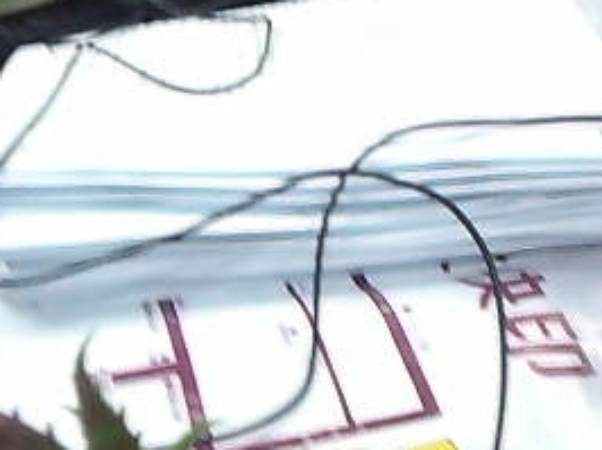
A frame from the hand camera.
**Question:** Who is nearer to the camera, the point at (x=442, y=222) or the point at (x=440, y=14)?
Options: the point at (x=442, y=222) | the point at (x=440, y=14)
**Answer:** the point at (x=442, y=222)

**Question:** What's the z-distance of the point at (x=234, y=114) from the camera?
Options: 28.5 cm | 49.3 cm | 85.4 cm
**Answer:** 49.3 cm

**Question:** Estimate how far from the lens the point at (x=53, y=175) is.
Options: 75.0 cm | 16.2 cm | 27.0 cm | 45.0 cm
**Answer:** 45.0 cm

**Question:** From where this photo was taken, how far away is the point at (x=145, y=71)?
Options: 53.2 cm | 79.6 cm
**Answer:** 53.2 cm

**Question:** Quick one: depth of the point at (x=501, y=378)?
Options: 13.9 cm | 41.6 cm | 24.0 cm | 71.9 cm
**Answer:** 41.6 cm

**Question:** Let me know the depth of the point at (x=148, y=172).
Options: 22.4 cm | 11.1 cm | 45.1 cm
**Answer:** 45.1 cm

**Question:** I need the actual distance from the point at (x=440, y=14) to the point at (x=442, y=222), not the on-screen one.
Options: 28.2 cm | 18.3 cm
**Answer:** 18.3 cm

